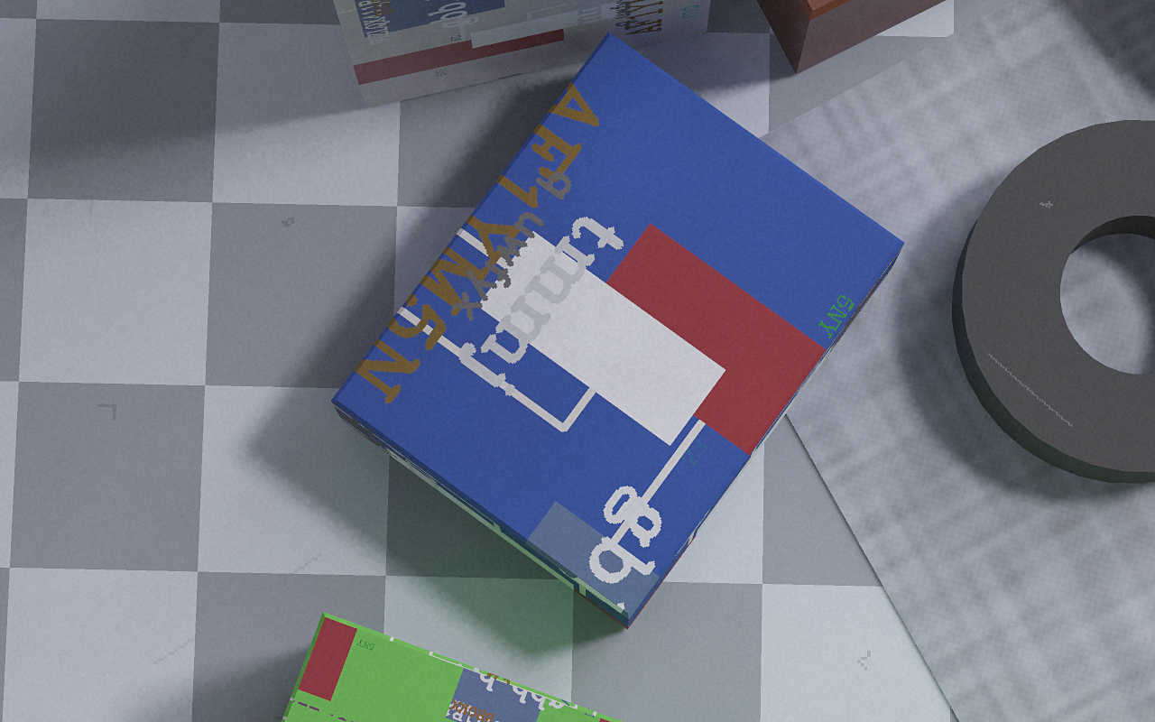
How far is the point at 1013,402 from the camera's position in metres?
0.650

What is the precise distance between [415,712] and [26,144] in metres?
0.157

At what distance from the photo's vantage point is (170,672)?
662 mm

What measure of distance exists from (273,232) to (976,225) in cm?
14.3

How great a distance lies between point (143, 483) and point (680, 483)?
0.368 feet

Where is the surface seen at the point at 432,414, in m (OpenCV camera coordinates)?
(-0.028, 0.010, 0.640)

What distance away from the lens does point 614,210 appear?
64.5 centimetres

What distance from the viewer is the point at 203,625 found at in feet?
2.177

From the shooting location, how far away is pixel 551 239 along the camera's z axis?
64.5cm

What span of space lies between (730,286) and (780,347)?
0.051 feet

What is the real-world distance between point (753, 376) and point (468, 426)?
0.184ft

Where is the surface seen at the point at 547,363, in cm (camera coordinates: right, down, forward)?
(-0.6, 0.0, 64.1)

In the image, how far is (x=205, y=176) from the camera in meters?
0.678

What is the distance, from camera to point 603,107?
649 millimetres

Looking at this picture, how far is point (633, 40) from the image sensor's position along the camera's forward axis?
0.673 m

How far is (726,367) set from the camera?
641 mm

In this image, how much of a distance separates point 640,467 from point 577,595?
0.039 m

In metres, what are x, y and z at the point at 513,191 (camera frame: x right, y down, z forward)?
(-0.012, -0.033, 0.646)
